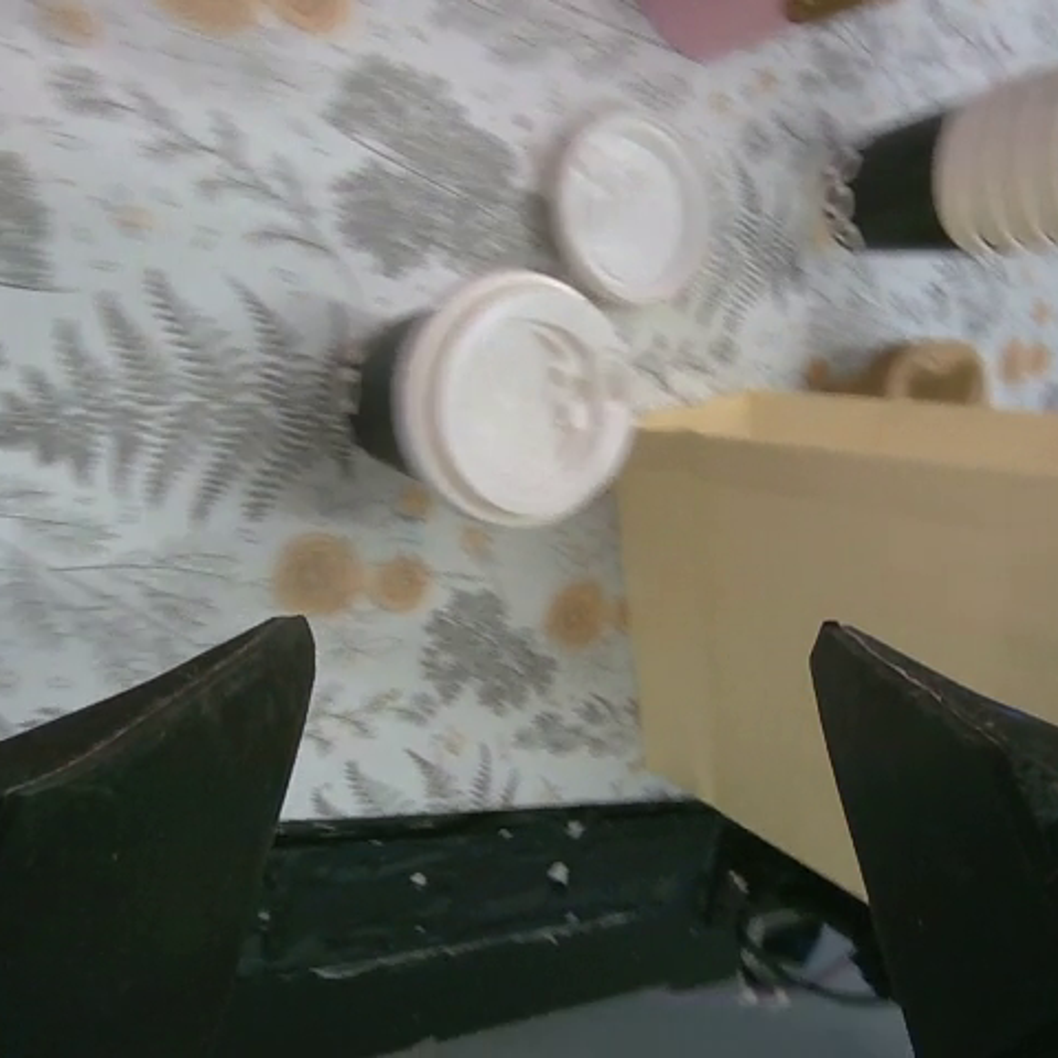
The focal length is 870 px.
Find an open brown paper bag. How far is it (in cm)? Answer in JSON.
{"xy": [920, 596], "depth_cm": 32.5}
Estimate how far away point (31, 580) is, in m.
0.321
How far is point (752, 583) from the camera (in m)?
0.399
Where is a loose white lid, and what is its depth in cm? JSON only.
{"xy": [633, 203], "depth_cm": 43.4}
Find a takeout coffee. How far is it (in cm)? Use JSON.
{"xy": [512, 397], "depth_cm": 29.3}
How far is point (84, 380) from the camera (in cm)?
32.0
